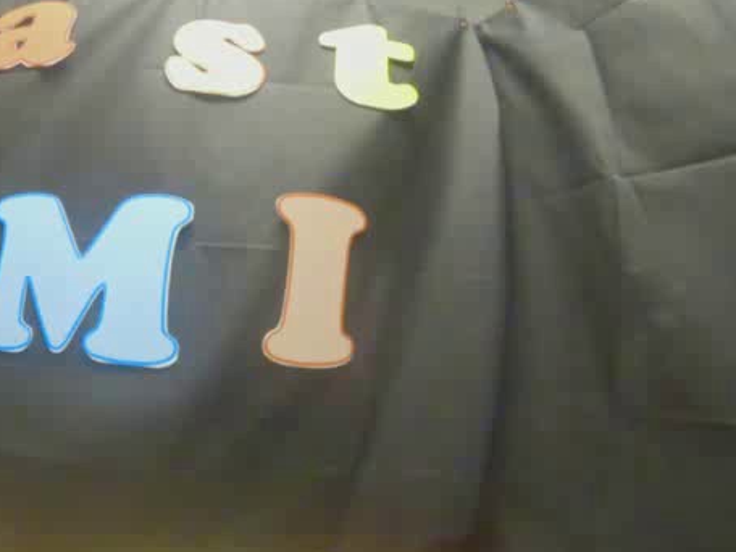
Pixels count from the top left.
**Question:** How far away from the viewer does the point at 393,512 sit in centimetres? Digits only.
**Answer:** 77.1

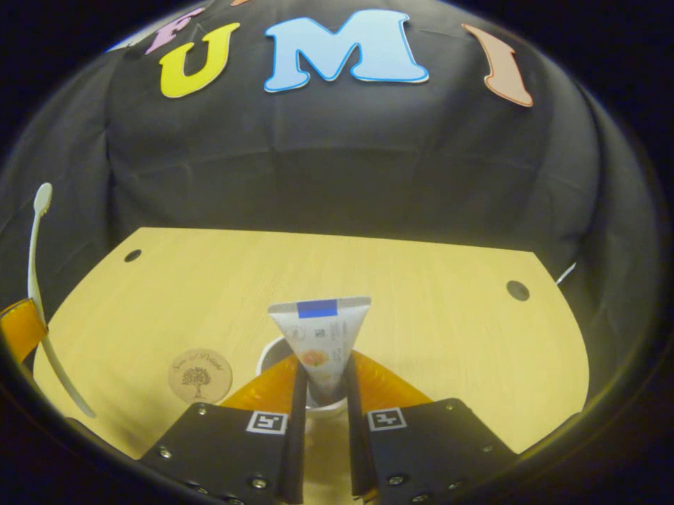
**Question:** How far away from the viewer does the point at 178,341 sit in centimetres? Digits only.
**Answer:** 23.0

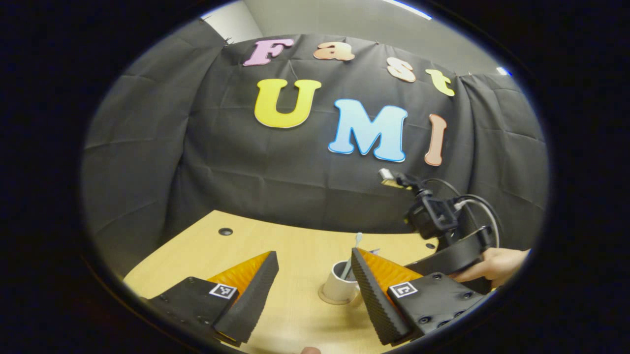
**Question:** How far away from the viewer does the point at 247,283 sit in centimetres? Digits only.
**Answer:** 8.1

